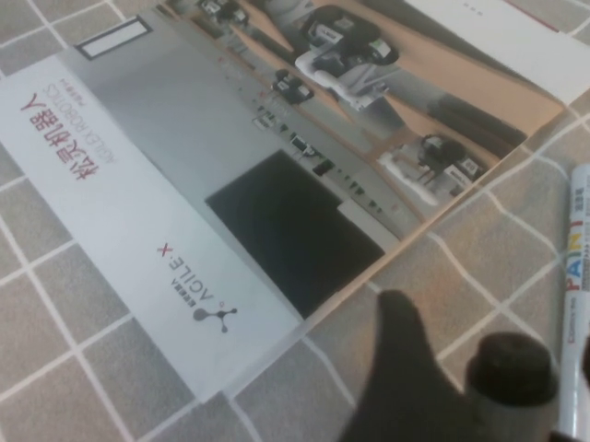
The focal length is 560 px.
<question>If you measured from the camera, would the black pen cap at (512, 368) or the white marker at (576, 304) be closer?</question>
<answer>The black pen cap.</answer>
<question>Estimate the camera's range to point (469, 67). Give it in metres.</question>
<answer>0.318m.</answer>
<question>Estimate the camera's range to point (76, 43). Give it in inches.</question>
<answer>12.9in.</answer>
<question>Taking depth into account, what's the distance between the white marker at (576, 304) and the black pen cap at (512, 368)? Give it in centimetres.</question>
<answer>16.1cm.</answer>
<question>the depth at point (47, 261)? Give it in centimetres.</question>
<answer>25.2cm.</answer>
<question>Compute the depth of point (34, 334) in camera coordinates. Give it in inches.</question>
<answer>9.2in.</answer>
